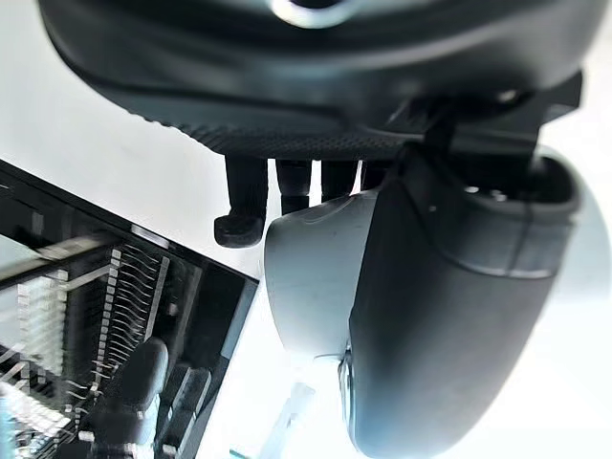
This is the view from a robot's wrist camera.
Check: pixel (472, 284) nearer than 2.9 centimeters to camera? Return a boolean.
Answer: false
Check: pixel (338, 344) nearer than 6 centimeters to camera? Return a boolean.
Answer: false
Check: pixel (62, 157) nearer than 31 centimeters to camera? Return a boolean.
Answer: false
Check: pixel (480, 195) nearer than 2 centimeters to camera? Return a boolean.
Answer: false
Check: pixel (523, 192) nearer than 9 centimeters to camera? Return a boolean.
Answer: true
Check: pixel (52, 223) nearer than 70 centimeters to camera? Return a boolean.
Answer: true
